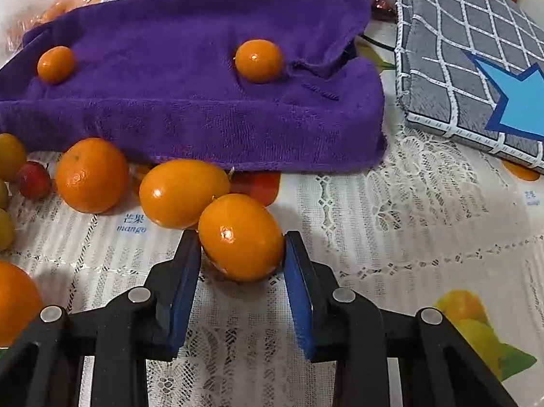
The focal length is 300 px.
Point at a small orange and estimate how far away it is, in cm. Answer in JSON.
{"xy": [242, 239], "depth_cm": 10.3}
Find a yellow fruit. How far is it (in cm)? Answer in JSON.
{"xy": [178, 189], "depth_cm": 12.6}
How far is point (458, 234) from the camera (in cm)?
12.2
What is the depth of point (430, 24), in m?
0.209
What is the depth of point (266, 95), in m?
0.193
